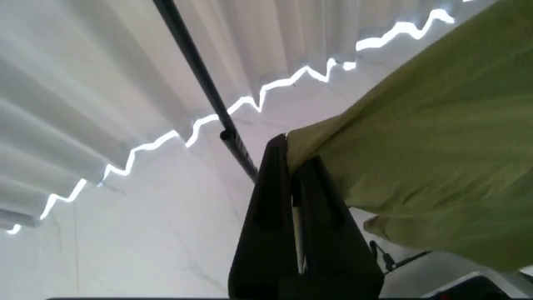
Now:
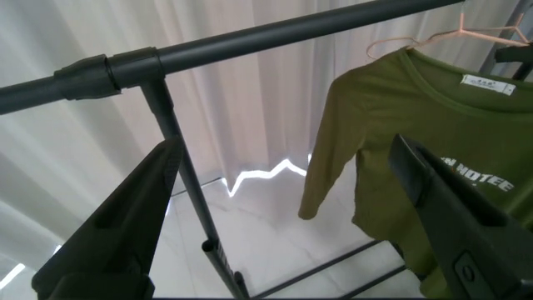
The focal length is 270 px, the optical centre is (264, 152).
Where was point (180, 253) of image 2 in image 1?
[213, 166]
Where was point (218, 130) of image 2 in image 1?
[231, 39]
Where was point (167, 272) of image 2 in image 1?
[204, 183]
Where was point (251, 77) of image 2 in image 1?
out of view
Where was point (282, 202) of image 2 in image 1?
[306, 110]
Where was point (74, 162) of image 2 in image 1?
[99, 89]
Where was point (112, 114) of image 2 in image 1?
[121, 33]
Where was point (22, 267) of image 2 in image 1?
[85, 187]
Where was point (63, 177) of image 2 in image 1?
[94, 104]
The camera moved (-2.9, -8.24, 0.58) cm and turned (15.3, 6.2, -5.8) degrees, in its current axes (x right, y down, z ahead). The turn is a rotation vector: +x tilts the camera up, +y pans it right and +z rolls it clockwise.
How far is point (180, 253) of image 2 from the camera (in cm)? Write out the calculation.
Match in image 1: (213, 166)
Lens distortion: small
Without the rotation = (213, 166) rotated by (-15.3, -6.2, 5.8) degrees = (173, 235)
Parallax in y = 235 - 253 = -18 px
Pixels from centre = 235 - 152 = 83 px
Depth = (focal length * move down - pixels from centre * move ahead) / parallax = (270 * (-8.24) - 83 * 0.58) / (-18) = (-2224.8 - 48.14) / (-18) = -2272.94 / (-18) = 126.3 cm
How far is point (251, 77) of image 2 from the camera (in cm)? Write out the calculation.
Match in image 1: out of view, so can't triangulate
Depth by eye ~ 106.6 cm
